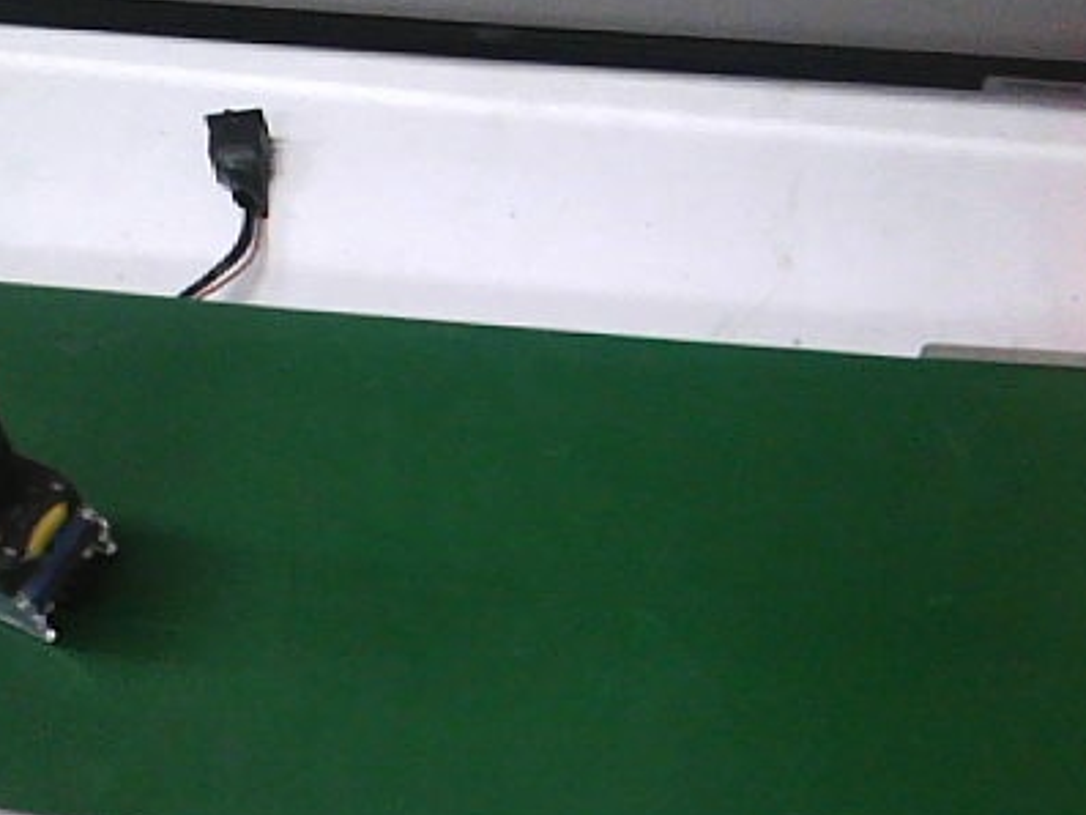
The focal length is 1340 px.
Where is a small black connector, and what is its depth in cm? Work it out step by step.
Location: (236, 129)
Edge pixels: (237, 109), (245, 207)
Apparent size = √((245 - 237)² + (207 - 109)²) = 98 px
Real size ≈ 3.6 cm
Distance from the camera = focal length · real size / apparent size = 1340 · 3.6 / 98 = 49.2 cm
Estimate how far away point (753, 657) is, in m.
0.31
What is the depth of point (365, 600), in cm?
32.3
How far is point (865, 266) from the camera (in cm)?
44.5
